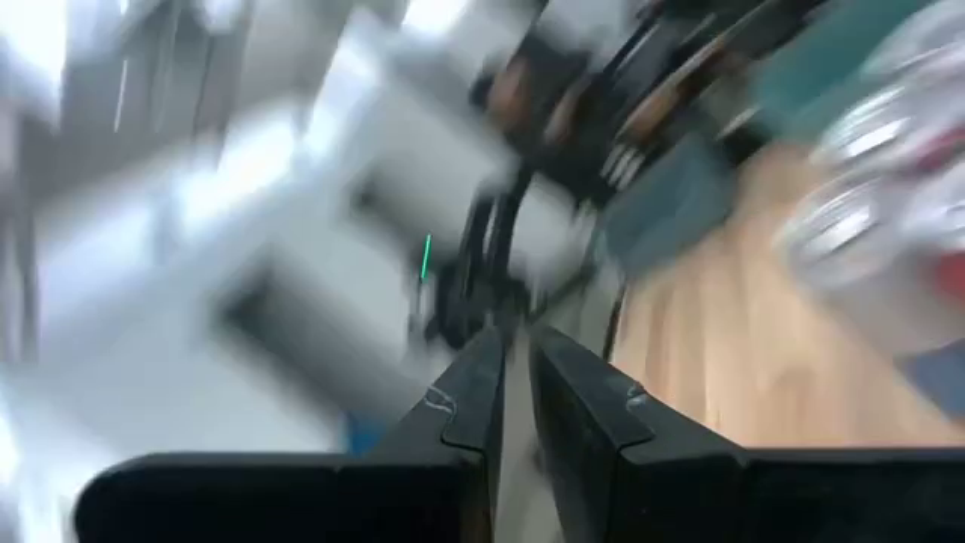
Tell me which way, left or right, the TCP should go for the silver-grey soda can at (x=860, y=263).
right
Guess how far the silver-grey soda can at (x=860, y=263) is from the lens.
0.207 m
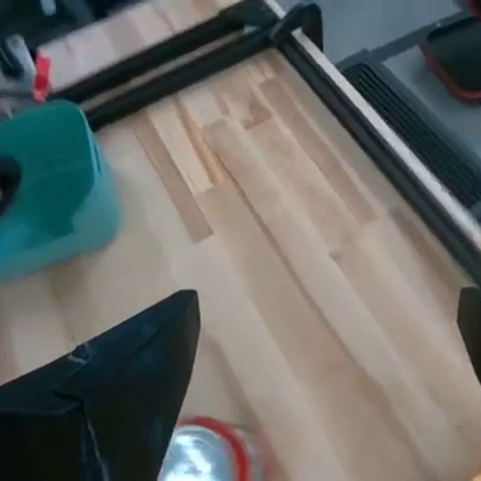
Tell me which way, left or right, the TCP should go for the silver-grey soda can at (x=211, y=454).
left
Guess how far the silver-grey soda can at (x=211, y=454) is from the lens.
0.248 m
